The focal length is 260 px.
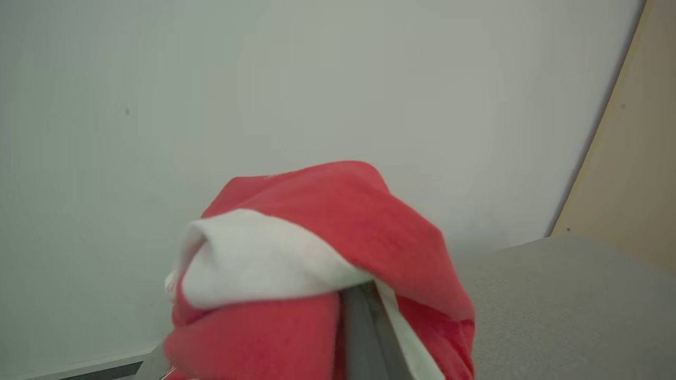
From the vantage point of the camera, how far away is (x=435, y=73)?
52.6cm

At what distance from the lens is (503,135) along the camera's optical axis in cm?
65.2

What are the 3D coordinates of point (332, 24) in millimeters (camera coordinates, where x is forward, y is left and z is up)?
(431, 4, 317)

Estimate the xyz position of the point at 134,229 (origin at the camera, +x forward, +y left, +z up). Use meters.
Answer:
(0.465, 0.367, -0.036)

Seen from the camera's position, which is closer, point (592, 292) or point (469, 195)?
point (592, 292)

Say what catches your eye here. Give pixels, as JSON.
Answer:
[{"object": "red cloth", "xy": [327, 210]}]

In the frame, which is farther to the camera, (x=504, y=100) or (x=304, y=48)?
(x=504, y=100)

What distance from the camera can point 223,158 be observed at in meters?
0.465

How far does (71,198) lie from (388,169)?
0.590m

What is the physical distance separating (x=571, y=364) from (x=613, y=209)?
2.338ft

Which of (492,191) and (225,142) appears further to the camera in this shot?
(492,191)

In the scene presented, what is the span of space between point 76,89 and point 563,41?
0.994m

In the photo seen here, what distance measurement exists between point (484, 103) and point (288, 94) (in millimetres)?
457

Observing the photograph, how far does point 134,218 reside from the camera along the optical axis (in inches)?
17.96

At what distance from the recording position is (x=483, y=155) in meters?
0.660

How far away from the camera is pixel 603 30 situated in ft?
1.974

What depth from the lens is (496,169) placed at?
692mm

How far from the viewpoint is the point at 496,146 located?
66.2 cm
